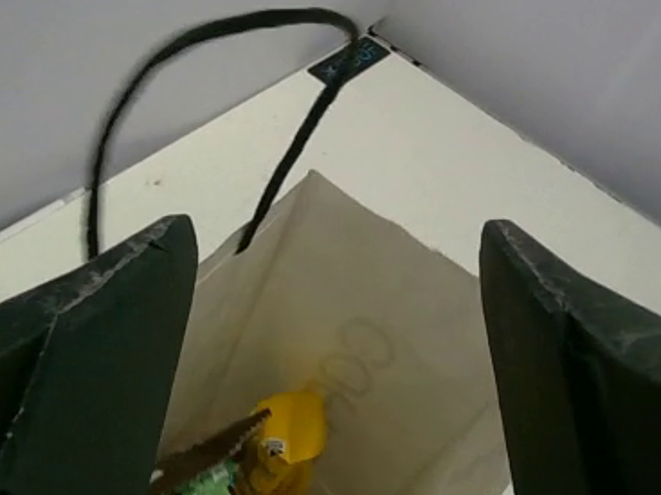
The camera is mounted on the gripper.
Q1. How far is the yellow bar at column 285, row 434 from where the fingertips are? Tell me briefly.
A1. 14.4 cm.

